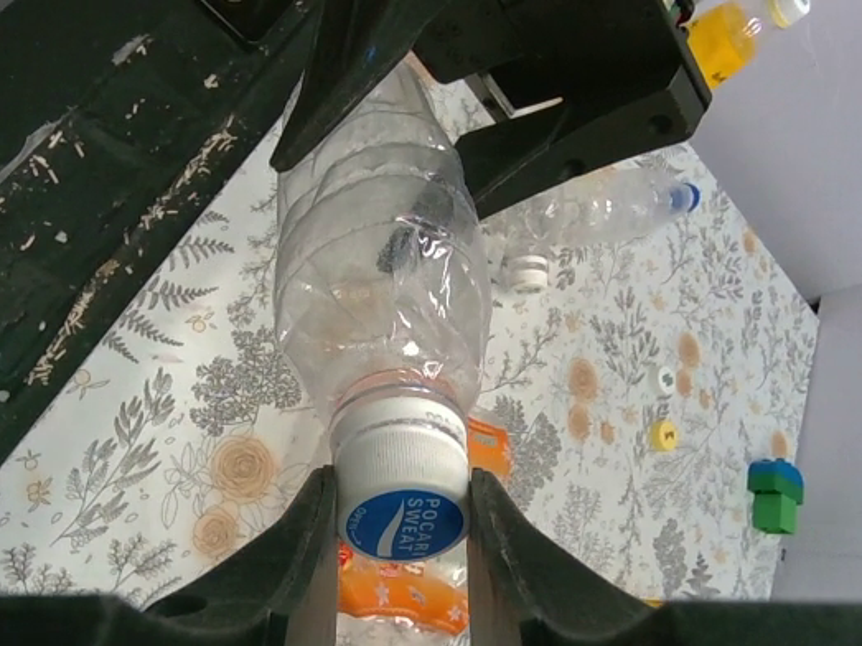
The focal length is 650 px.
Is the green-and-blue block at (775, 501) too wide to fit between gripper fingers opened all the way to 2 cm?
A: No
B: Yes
B
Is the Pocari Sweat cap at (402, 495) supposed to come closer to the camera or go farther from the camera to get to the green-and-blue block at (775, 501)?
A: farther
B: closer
A
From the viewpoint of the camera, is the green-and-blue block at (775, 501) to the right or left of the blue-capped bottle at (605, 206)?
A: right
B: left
A
